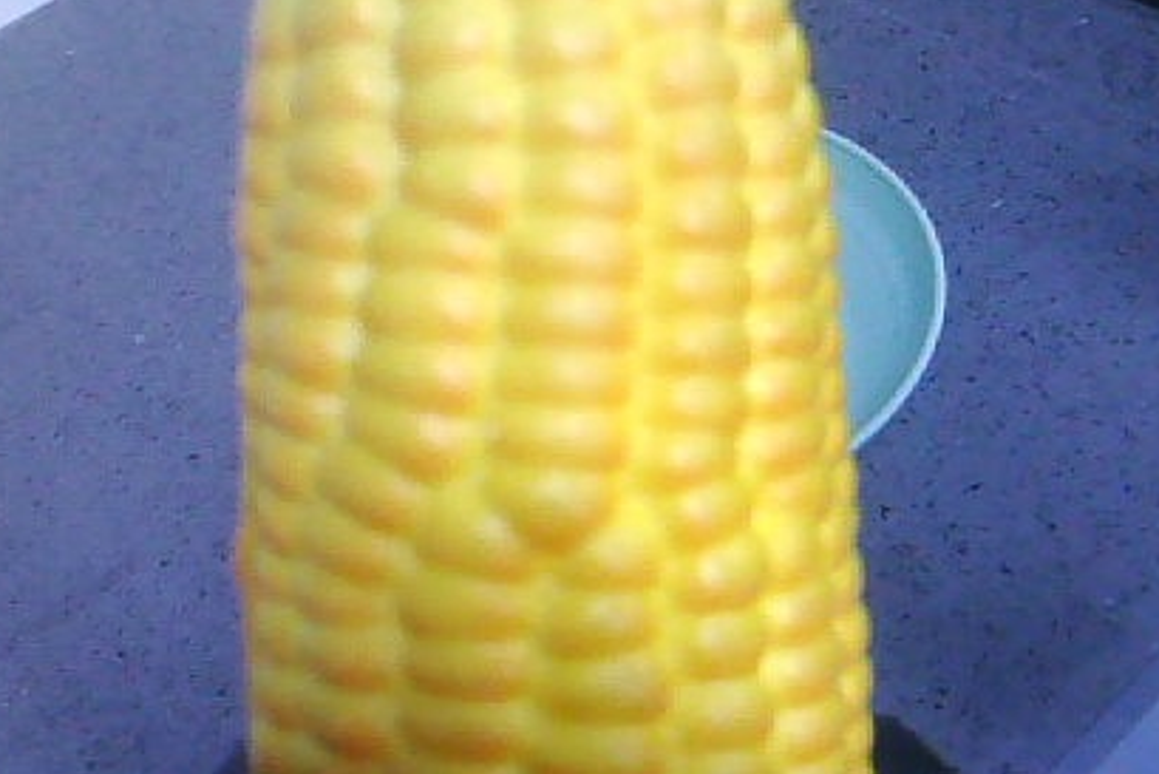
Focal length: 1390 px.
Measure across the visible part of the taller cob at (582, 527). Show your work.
True span ≈ 4.3 cm
Edge pixels: (242, 527), (854, 527)
Span in pixels = 854 - 242 = 612 px
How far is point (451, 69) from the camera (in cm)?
8.5
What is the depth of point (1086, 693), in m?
0.400
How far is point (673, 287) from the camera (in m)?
0.086
